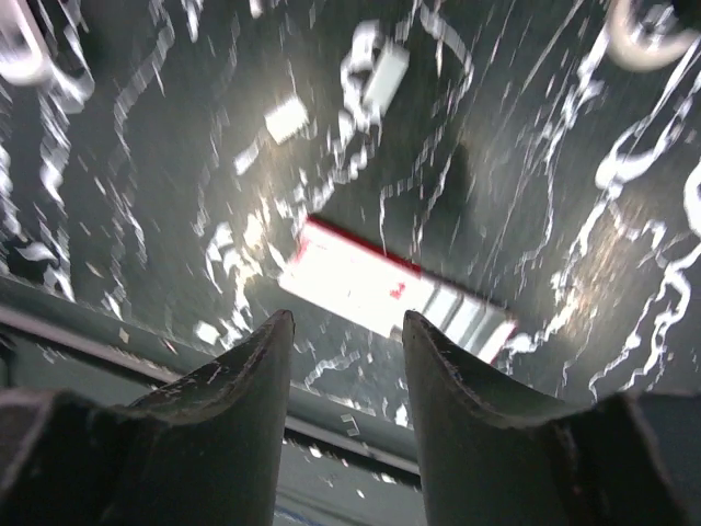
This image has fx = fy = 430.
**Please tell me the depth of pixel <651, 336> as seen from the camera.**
22.5 centimetres.

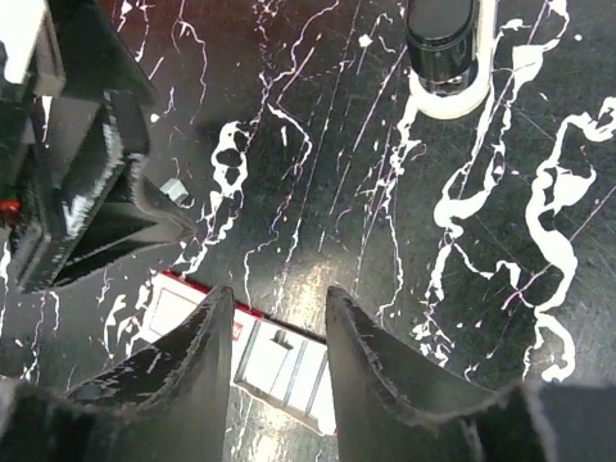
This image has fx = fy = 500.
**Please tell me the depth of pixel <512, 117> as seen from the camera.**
23.7 centimetres.

